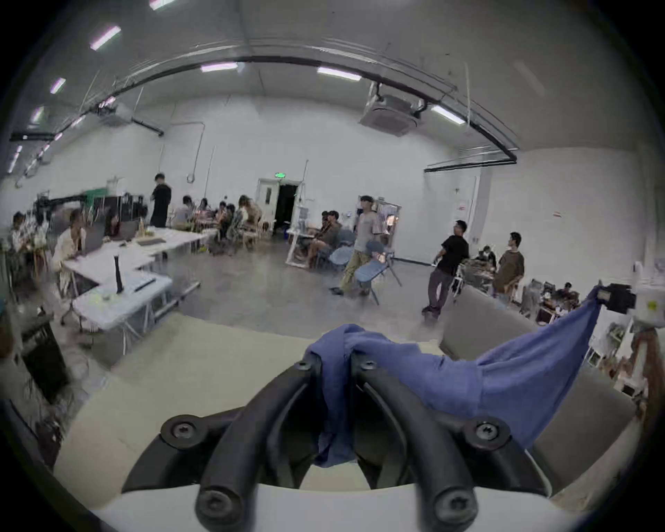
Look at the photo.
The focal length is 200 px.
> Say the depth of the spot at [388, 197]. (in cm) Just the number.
679.0
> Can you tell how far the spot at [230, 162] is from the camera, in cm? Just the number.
566.2
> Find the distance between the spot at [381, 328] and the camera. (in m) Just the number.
2.488
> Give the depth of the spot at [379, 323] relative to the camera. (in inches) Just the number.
103.2
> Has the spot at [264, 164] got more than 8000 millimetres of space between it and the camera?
No
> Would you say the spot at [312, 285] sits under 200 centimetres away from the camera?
No
